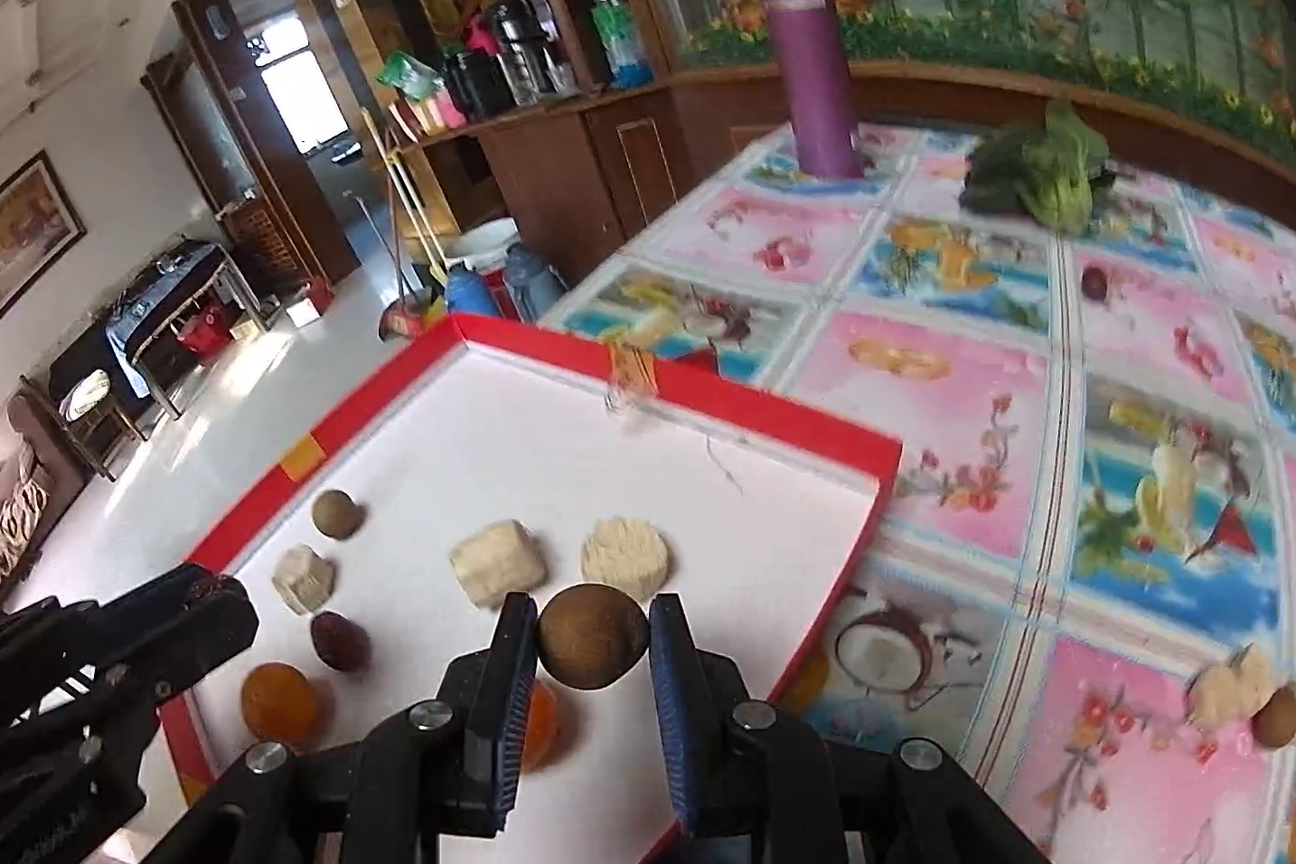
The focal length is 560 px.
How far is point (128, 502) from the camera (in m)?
2.25
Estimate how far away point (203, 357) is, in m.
3.27
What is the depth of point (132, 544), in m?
1.94
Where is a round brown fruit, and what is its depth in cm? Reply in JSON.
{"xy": [590, 626], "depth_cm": 11.1}
